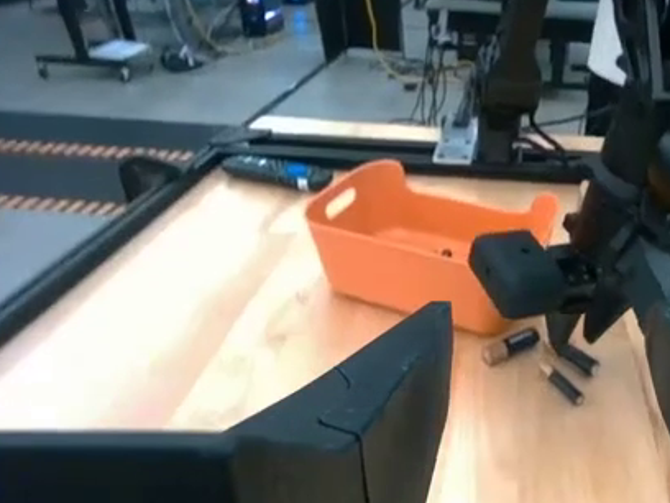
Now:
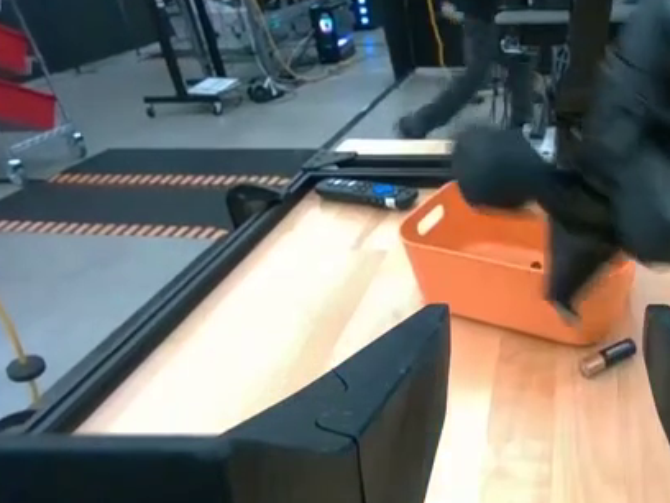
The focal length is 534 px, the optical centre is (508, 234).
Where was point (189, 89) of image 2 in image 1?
[91, 51]
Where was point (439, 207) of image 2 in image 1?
[350, 190]
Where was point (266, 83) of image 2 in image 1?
[182, 51]
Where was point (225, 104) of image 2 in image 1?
[134, 71]
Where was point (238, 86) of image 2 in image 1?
[150, 52]
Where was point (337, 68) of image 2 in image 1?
[263, 42]
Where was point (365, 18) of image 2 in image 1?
out of view
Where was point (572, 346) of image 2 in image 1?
[476, 334]
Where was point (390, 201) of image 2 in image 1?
[302, 182]
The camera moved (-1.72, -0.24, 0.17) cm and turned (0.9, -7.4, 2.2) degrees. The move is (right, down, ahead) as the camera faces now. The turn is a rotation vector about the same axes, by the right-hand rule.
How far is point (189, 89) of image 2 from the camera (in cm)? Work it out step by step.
In image 1: (91, 51)
Lens distortion: too large to triangulate
Estimated depth ≈ 391.1 cm
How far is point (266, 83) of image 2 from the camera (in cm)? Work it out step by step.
In image 1: (182, 51)
Lens distortion: small
Without the rotation = (182, 51) rotated by (-0.9, 7.4, -2.2) degrees = (266, 83)
Shift in x = 266 − 266 = 0 px, too small to triangulate
Estimated depth ≈ 408.8 cm
